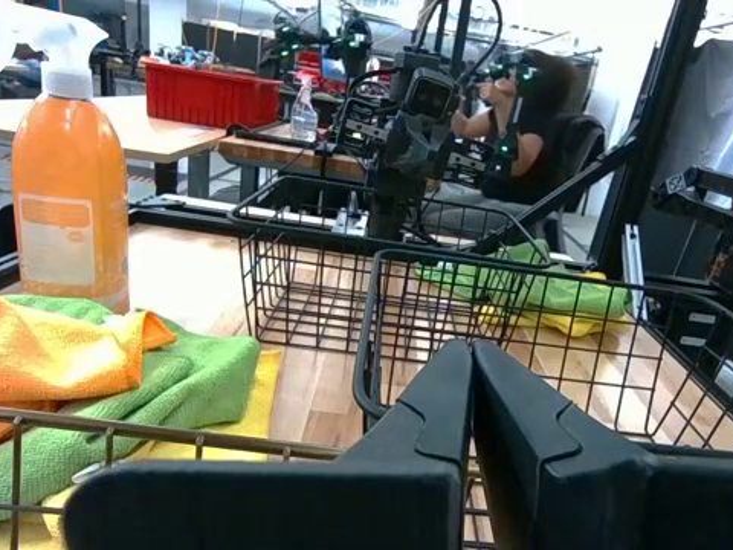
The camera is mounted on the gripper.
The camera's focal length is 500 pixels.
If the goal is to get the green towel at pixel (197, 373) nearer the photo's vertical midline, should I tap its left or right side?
left
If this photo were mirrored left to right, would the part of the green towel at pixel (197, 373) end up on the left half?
no
